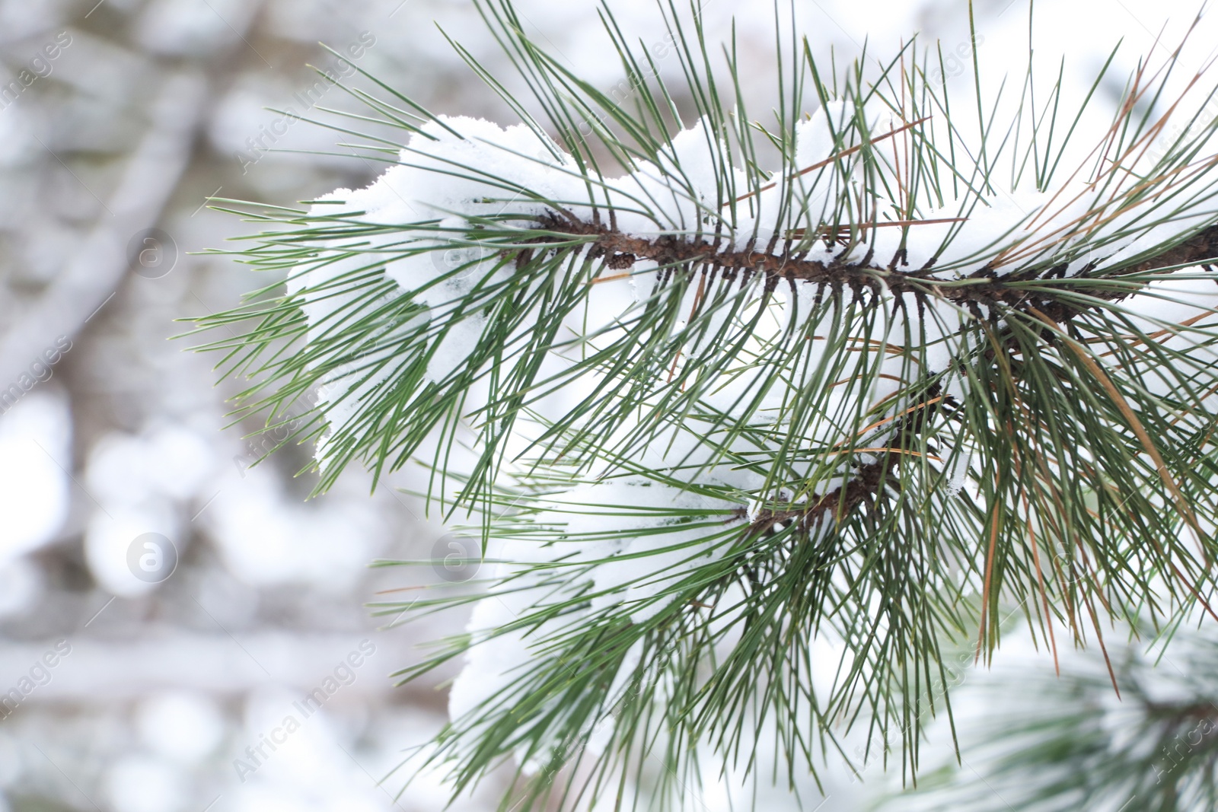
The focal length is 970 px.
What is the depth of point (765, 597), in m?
0.394
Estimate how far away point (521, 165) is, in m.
0.321
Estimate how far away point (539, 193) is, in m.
0.317
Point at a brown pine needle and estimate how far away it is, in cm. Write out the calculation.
Location: (831, 160)
Edges: (724, 203), (929, 116)
Span in the image = sqrt((929 - 724)^2 + (203 - 116)^2) = 223 px
True span: about 7.5 cm
Distance = focal length * true span / span in the image = 970 * 7.5 / 223 = 32.6 cm
